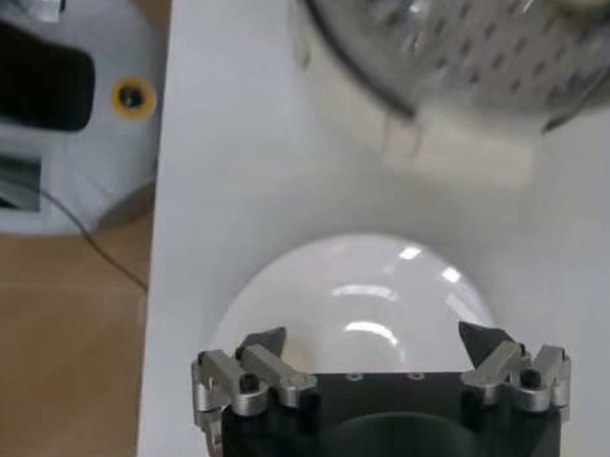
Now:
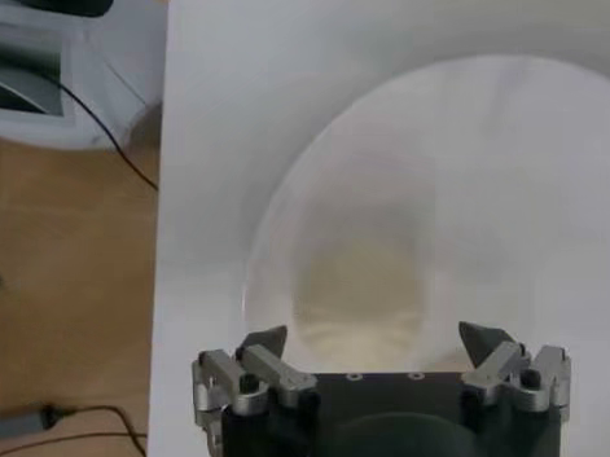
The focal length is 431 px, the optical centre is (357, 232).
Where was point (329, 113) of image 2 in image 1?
[254, 265]
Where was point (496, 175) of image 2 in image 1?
[357, 298]
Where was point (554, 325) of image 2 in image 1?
hidden
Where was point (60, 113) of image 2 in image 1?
[36, 208]
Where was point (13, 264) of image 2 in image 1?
out of view
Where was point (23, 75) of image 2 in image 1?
[6, 179]
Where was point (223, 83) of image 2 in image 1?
[187, 250]
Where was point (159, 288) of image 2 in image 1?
[146, 379]
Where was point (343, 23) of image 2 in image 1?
[262, 212]
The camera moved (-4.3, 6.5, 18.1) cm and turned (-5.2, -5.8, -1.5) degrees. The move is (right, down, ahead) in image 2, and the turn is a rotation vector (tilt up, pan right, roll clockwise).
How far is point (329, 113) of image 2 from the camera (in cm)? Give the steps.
Same point in image 1: (254, 265)
Lens distortion: small
With the camera's turn undone = (254, 265) rotated by (5.2, 5.8, 1.5) degrees = (299, 223)
Disparity in y = 223 - 113 = 110 px
Pixels from centre = 223 - 232 = -9 px
Depth = (focal length × move down - pixels from centre × move ahead) / disparity = (431 × 6.5 - (-9) × 18.1) / 110 = (2801.5 - (-162.9)) / 110 = 2964.4 / 110 = 26.9 cm
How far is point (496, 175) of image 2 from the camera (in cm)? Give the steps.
Same point in image 1: (357, 298)
Lens distortion: small
With the camera's turn undone = (357, 298) rotated by (5.2, 5.8, 1.5) degrees = (399, 259)
Disparity in x = 399 - 496 = -97 px
Pixels from centre = 399 - 357 = 42 px
Depth = (focal length × move right - pixels from centre × move ahead) / disparity = (431 × (-4.3) - 42 × 18.1) / (-97) = (-1853.3 - 760.2) / (-97) = -2613.5 / (-97) = 26.9 cm
